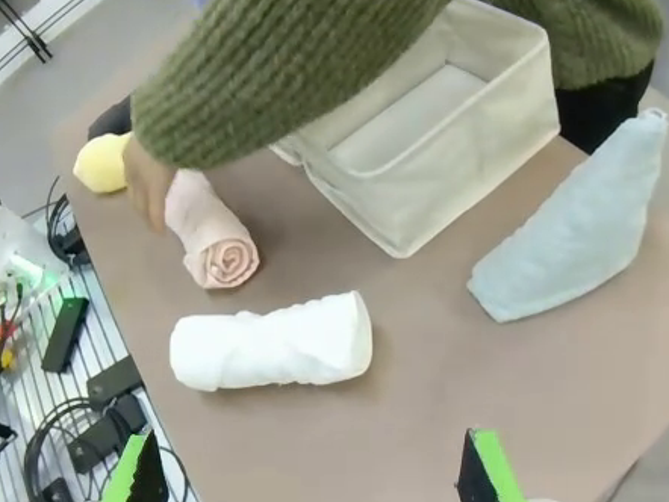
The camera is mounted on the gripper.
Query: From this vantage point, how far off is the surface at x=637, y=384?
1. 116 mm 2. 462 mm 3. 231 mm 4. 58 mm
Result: 2.
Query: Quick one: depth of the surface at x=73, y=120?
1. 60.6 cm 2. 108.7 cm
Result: 2.
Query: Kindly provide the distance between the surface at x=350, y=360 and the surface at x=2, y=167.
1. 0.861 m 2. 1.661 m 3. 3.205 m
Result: 3.
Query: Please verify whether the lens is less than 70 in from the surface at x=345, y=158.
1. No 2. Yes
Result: 2.
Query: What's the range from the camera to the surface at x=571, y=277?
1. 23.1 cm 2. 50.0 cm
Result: 2.
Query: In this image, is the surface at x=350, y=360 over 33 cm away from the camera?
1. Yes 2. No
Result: 1.
